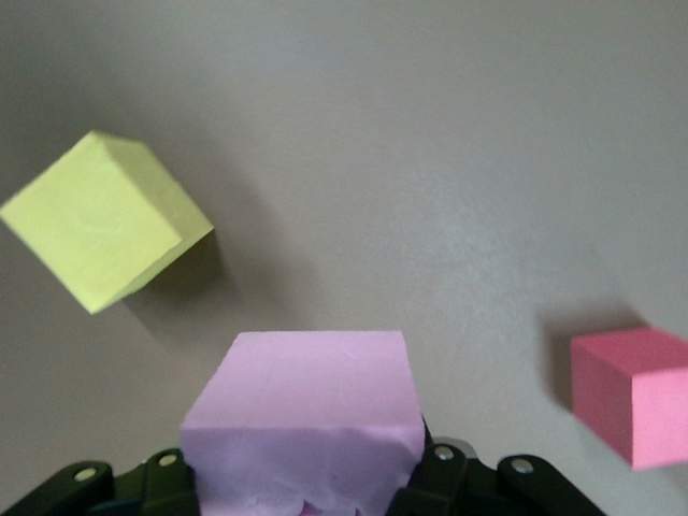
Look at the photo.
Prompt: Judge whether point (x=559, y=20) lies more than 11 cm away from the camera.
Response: Yes

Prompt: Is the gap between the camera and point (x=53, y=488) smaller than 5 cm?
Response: No

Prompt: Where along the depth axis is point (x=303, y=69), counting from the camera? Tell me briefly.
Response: Depth: 24.2 cm.

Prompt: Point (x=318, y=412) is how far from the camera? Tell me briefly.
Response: The camera is 10.4 cm from point (x=318, y=412).

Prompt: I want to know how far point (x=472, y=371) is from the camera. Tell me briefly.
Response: Its depth is about 28.4 cm.

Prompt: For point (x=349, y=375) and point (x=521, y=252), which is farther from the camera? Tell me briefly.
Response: Point (x=521, y=252), I'd say.

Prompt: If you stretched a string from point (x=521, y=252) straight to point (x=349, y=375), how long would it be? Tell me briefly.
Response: About 19.1 cm.

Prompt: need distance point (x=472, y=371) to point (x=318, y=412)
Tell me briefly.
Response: Around 20.6 cm, point to point.

